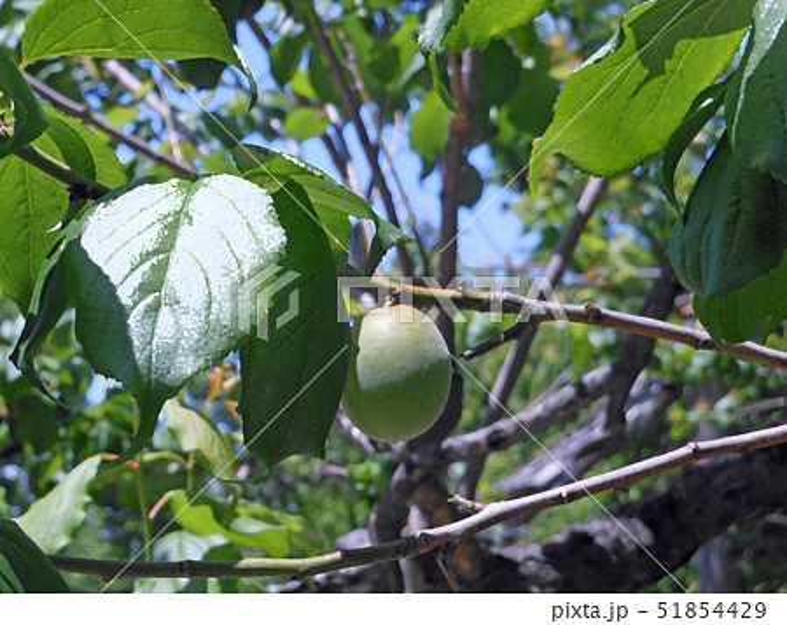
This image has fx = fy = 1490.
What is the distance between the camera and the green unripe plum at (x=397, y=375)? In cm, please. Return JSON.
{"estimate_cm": 45.3}
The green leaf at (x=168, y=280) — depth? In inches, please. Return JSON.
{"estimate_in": 13.1}
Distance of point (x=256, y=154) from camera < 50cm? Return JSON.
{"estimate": true}
